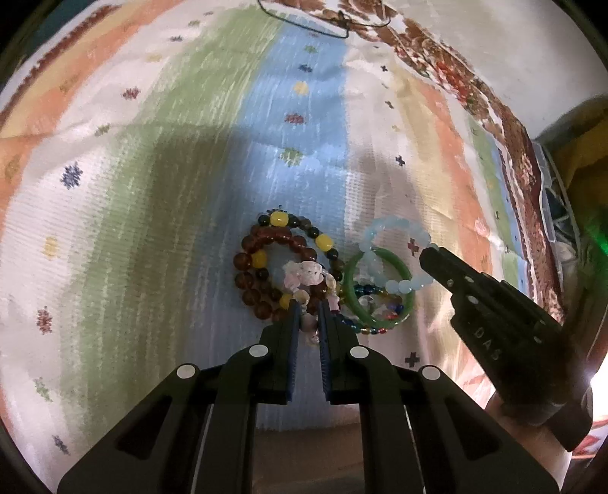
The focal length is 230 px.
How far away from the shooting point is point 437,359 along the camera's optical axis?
8.25 inches

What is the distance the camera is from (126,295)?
0.396ft

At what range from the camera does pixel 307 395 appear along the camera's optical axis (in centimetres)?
15.7

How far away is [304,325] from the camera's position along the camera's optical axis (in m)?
0.120

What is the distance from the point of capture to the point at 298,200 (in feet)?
0.625

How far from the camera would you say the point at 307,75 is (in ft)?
0.783

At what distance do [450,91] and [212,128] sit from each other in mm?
654

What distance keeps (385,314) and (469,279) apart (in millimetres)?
92

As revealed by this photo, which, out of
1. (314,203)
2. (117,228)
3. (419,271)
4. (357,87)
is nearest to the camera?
(117,228)

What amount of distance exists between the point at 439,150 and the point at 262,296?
35.1 centimetres

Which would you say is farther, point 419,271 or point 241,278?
point 419,271

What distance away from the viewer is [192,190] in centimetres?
15.7

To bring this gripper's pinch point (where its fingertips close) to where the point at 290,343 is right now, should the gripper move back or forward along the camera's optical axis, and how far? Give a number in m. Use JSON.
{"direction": "back", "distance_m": 0.048}

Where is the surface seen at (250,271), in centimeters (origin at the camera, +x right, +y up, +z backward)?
(-4.1, -1.5, -16.4)

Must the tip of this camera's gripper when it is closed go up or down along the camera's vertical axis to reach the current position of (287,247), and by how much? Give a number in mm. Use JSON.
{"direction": "up", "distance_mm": 38}

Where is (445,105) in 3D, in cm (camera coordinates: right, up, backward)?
(33.0, 34.8, -40.6)

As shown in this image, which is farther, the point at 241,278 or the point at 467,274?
the point at 241,278

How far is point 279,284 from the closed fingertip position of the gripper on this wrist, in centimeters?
4.6

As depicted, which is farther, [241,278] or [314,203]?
[314,203]

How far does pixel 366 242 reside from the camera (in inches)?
8.09

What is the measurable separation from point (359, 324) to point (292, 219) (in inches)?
4.02

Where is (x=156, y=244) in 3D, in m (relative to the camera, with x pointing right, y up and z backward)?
(-0.106, 0.005, -0.138)

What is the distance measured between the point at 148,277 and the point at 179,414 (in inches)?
4.65

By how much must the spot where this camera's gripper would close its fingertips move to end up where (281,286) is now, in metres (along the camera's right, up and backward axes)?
(-0.020, 0.009, -0.040)

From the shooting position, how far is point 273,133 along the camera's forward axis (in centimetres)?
19.6

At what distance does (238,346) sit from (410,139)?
32.6 cm

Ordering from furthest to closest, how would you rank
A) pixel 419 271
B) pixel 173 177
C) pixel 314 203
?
1. pixel 419 271
2. pixel 314 203
3. pixel 173 177
